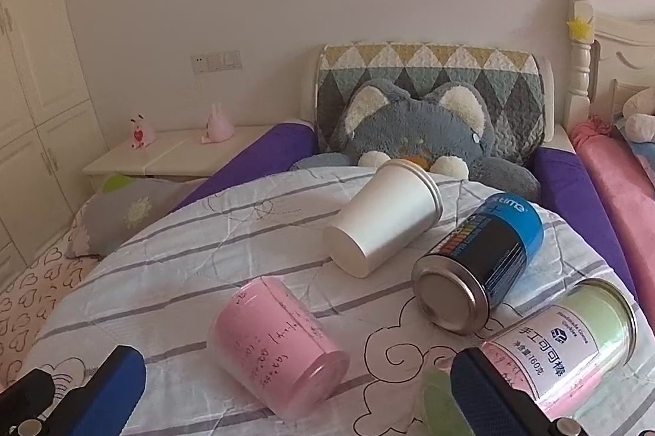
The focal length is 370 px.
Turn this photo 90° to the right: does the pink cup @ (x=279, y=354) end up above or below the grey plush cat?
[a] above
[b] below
a
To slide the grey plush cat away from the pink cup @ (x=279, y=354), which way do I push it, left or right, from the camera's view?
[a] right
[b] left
a
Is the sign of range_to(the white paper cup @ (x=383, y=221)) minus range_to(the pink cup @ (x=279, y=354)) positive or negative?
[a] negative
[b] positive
b
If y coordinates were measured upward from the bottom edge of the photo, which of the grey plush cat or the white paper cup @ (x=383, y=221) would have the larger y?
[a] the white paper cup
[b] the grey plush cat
b
